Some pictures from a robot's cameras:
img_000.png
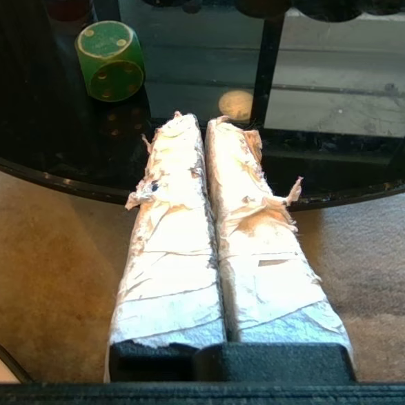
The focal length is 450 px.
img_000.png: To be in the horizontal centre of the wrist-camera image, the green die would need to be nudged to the right.
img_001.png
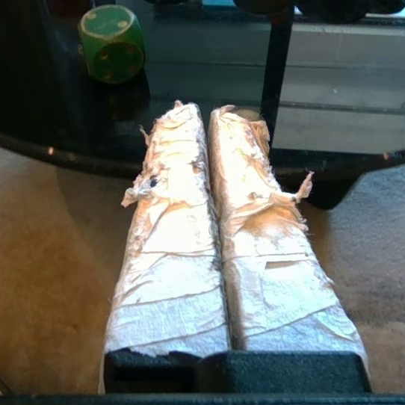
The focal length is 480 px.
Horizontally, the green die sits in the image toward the left.
